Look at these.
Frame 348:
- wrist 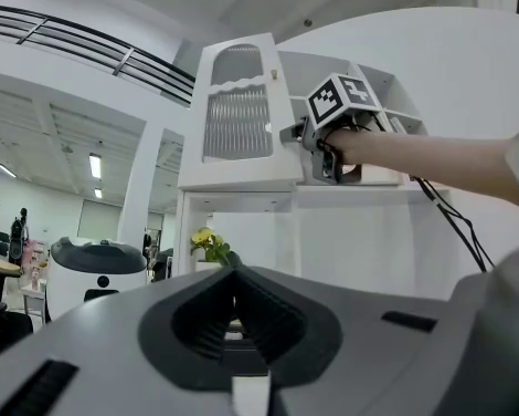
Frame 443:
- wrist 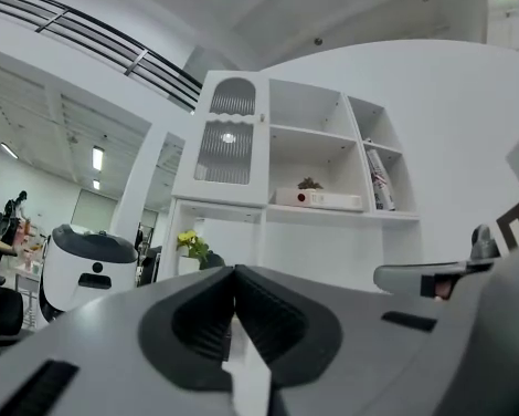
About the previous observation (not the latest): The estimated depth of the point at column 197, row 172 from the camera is 38.6cm.
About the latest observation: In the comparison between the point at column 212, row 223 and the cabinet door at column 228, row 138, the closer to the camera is the cabinet door at column 228, row 138.
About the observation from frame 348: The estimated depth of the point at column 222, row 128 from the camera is 41.4cm.
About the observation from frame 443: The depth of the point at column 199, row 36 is 224.2cm.
